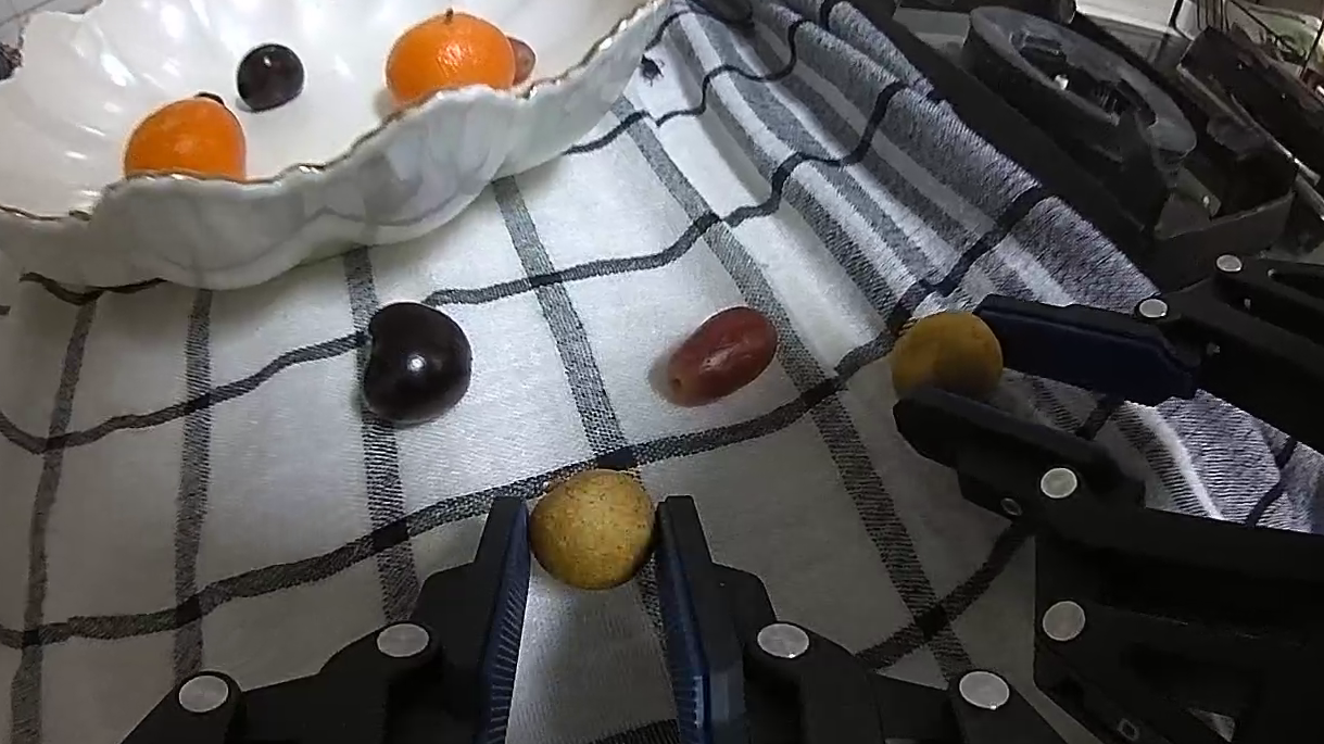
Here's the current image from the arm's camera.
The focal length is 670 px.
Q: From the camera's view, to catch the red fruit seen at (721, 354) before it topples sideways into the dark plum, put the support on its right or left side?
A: left
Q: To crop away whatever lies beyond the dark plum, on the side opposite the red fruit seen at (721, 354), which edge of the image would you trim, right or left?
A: left
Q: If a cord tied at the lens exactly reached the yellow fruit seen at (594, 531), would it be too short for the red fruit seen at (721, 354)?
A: yes
